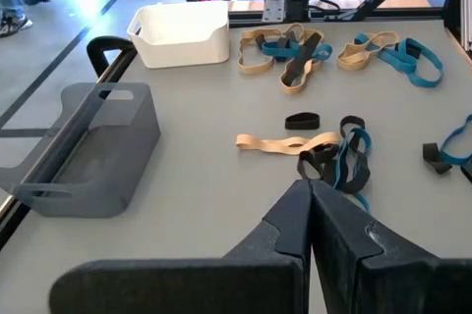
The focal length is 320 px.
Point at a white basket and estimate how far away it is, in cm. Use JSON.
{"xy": [163, 44], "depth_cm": 62.0}
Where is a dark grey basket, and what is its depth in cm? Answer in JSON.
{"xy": [87, 160], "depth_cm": 47.5}
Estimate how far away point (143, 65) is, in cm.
66.6
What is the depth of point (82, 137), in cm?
50.4
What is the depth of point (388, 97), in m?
0.56
